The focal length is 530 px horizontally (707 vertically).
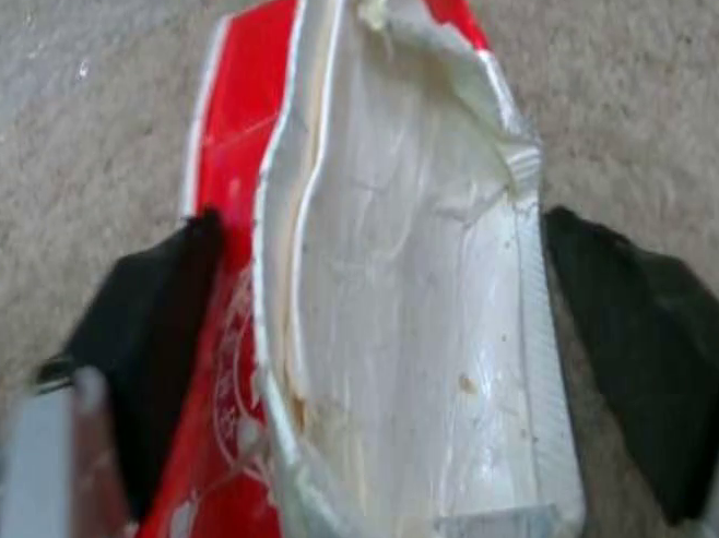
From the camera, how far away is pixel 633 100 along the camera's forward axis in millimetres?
132

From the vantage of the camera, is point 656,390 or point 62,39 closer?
point 656,390

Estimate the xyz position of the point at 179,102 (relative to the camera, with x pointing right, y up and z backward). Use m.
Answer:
(-0.060, 0.042, -0.175)

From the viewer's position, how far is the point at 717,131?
0.12 m

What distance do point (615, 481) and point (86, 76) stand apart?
0.643 ft

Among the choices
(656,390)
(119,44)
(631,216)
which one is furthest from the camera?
(119,44)

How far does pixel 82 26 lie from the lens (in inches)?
8.15

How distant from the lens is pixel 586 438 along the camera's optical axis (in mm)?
118

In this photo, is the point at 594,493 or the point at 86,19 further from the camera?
the point at 86,19

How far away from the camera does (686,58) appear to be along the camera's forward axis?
13.2 centimetres

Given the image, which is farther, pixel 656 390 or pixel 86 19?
pixel 86 19

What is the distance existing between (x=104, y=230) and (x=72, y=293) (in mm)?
17

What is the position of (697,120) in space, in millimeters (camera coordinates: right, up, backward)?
(79, 26, -126)

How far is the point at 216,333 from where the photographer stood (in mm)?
115

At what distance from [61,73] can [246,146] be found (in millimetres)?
116

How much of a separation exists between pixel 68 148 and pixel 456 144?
140 mm

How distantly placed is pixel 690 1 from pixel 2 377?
0.674 feet

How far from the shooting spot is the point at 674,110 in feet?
0.42

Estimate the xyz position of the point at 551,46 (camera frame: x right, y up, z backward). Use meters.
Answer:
(0.052, 0.045, -0.144)

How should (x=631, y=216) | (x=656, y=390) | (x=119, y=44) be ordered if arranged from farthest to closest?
(x=119, y=44) → (x=631, y=216) → (x=656, y=390)

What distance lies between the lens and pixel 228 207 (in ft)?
0.41

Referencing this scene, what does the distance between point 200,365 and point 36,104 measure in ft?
0.45

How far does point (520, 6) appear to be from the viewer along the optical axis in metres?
0.15
